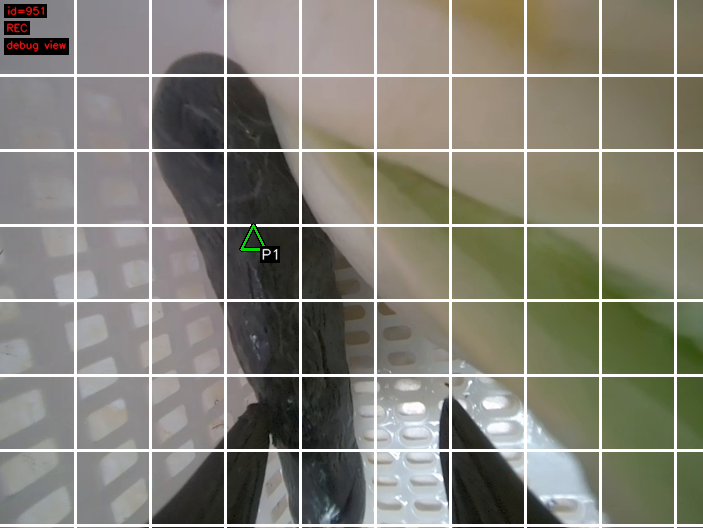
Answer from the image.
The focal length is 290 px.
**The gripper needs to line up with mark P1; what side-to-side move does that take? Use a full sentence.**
The lateral move that lines the hand up with mark P1 is 2.4 centimeters to the left.

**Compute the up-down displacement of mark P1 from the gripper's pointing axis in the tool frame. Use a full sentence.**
From the hand camera's perspective, mark P1 is offset from the gripper centerline by 5.7 centimeters up.

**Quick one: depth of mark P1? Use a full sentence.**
Seen from the camera, mark P1 lies at a depth of 7.5 centimeters.

